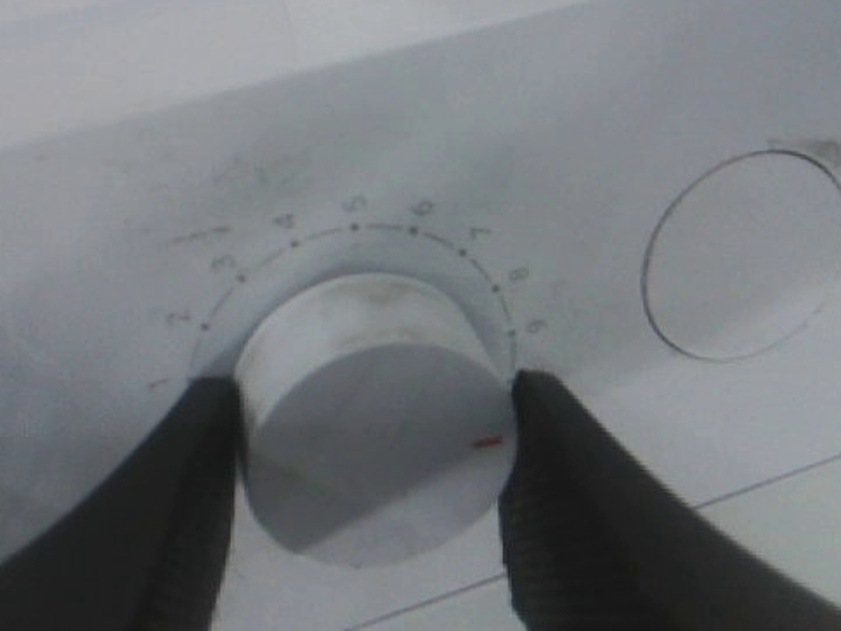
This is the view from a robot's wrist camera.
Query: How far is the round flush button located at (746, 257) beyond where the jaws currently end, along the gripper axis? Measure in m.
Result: 0.020 meters.
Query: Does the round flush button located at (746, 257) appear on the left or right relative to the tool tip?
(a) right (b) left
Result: a
